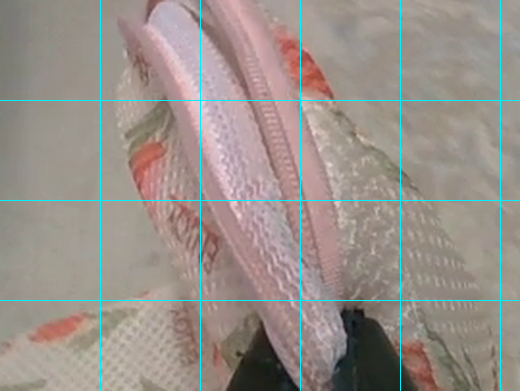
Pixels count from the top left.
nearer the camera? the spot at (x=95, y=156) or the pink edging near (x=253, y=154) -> The nearer to the camera, of the spot at (x=95, y=156) and the pink edging near (x=253, y=154), is the pink edging near (x=253, y=154).
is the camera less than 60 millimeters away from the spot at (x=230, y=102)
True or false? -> False
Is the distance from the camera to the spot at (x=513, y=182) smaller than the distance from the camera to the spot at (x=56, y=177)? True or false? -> True
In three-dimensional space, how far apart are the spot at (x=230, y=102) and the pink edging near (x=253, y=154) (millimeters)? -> distance from the spot at (x=230, y=102) to the pink edging near (x=253, y=154) is roughly 9 millimeters
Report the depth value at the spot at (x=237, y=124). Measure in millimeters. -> Relative to the camera, the spot at (x=237, y=124) sits at a depth of 99 millimeters.
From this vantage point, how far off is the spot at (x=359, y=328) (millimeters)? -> The spot at (x=359, y=328) is at a depth of 89 millimeters.
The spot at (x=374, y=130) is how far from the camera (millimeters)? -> The spot at (x=374, y=130) is at a depth of 269 millimeters.
